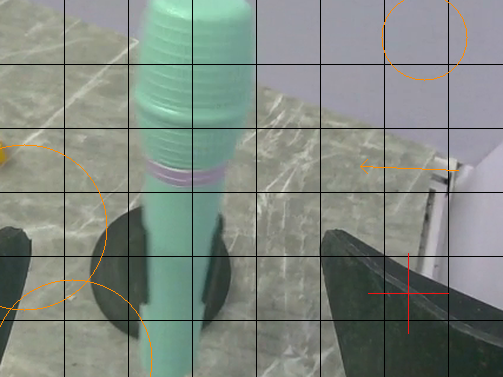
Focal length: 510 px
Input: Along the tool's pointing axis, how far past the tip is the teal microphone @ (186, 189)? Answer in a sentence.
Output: That'd be 0.045 m.
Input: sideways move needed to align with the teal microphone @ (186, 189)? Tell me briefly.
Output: Roughly 0.004 m to the right for the teal microphone @ (186, 189).
